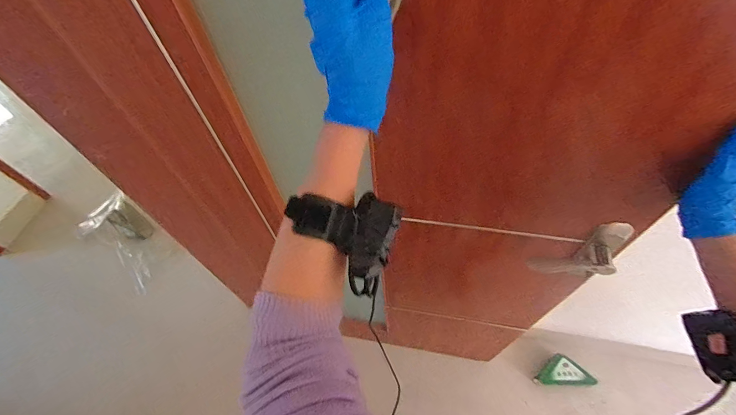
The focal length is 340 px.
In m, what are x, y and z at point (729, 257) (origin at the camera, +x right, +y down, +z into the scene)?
(0.423, 0.058, 0.397)

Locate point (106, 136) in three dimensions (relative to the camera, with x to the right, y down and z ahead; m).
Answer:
(-0.529, -0.143, 0.685)

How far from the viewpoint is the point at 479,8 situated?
0.31 meters

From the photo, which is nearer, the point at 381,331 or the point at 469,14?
the point at 469,14

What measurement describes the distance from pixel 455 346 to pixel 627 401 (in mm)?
651

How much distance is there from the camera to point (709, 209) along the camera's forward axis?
39.5 cm

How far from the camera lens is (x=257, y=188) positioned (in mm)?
632

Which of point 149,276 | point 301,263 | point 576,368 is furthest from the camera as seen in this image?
point 149,276

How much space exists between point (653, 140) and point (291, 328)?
46.0 cm

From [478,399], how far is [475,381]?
6.6cm

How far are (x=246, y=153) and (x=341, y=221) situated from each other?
33.0 cm

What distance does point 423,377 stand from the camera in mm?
1483

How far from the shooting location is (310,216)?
11.43 inches

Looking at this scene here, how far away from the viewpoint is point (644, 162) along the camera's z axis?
0.44 m

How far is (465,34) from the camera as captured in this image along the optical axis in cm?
33.0

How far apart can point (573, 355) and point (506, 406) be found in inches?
14.14

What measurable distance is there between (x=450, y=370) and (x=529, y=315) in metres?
0.68

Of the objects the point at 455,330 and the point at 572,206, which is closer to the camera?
the point at 572,206

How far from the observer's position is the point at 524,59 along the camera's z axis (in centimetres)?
34.1

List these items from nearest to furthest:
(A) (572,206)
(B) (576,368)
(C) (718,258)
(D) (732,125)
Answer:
(D) (732,125) < (C) (718,258) < (A) (572,206) < (B) (576,368)

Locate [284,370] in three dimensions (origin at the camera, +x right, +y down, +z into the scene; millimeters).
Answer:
(-63, 121, 253)

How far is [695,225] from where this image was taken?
1.358 feet

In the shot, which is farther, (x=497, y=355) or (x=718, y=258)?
(x=497, y=355)
